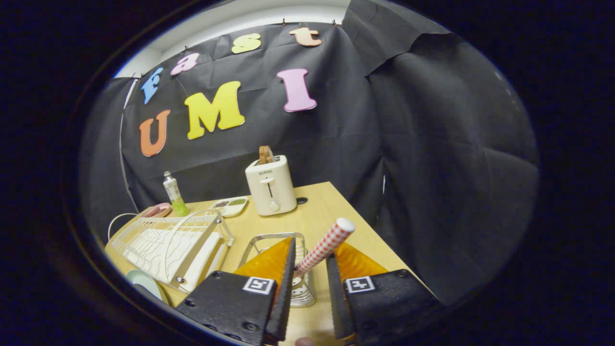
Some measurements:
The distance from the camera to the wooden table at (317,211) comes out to 43.4 centimetres.
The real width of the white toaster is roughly 12.5 centimetres.
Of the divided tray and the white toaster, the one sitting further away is the divided tray.
